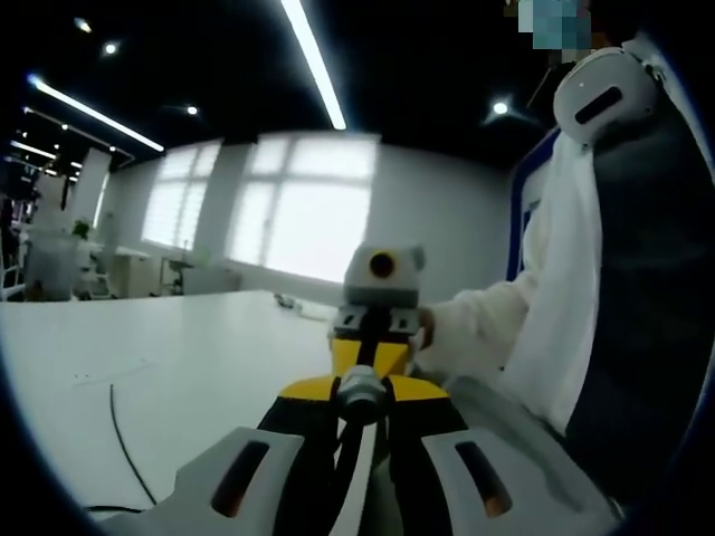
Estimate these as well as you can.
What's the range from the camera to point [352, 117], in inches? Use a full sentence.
The z-distance from the camera to point [352, 117] is 92.4 inches.

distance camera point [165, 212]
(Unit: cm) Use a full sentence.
Seen from the camera, point [165, 212] lies at a depth of 275.4 centimetres.

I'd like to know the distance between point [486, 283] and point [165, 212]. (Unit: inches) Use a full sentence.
Point [486, 283] and point [165, 212] are 180.9 inches apart.

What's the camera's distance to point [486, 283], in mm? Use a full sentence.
Point [486, 283] appears at a camera distance of 2272 millimetres.

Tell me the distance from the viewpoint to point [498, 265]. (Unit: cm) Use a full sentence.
Point [498, 265] sits 226.0 centimetres from the camera.

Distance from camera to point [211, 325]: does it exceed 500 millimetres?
yes

